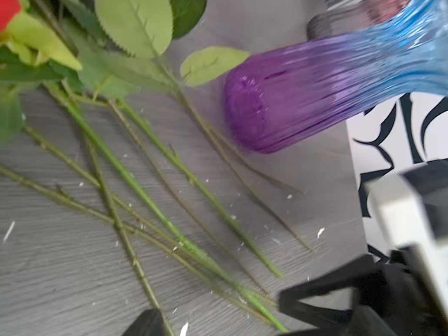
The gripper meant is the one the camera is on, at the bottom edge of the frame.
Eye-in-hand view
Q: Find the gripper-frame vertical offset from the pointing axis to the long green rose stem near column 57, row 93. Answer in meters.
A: Up by 0.044 meters.
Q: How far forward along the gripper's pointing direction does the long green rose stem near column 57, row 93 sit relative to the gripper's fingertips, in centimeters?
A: Approx. 10.9 centimeters.
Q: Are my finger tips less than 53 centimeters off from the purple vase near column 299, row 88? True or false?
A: True.
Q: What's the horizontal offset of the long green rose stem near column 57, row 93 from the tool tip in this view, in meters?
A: Left by 0.113 meters.
